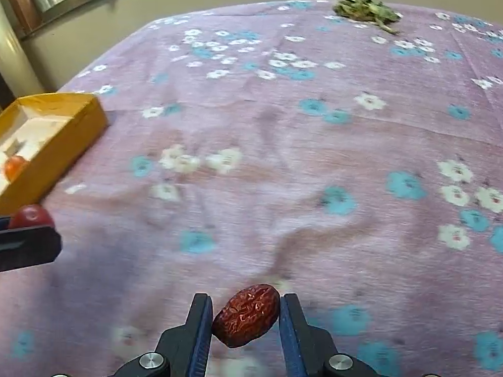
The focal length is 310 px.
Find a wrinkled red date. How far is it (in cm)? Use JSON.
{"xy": [247, 315], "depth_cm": 11.4}
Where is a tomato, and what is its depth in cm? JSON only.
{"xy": [31, 216], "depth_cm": 13.4}
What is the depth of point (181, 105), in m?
0.30
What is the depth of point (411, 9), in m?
0.40
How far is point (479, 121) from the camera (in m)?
0.20
